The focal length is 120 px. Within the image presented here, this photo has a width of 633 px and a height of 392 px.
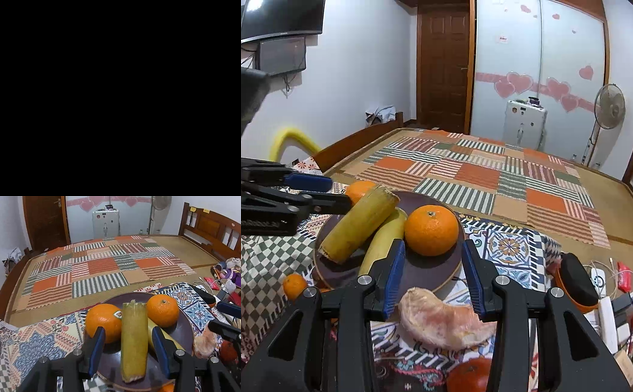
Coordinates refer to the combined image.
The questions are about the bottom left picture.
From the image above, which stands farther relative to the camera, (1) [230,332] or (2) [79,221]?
(2) [79,221]

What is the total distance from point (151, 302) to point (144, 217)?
2.19 metres

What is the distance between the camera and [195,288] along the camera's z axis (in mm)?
454

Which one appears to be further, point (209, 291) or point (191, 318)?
point (209, 291)

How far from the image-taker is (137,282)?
0.63 m

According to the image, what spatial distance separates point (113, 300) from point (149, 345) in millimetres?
122

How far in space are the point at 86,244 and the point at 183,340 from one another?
44.68 inches

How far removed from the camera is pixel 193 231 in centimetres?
118.3

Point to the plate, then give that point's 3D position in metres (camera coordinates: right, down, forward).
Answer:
[186,329], at (0.122, 0.066, 0.195)

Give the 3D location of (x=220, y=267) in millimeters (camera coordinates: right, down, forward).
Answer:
(821, -230, 725)

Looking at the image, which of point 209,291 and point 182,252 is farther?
point 182,252

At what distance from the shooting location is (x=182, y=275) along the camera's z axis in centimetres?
68.6

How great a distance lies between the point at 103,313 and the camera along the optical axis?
0.576 ft

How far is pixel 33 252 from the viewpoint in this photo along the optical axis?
2.05m

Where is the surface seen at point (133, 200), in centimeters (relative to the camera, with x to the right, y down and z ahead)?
(18.3, -159.2, 157.4)

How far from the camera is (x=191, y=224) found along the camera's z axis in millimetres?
1175

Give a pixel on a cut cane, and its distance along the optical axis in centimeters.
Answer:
(134, 343), 14.4 centimeters

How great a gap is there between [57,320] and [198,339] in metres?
0.29

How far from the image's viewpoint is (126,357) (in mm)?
140
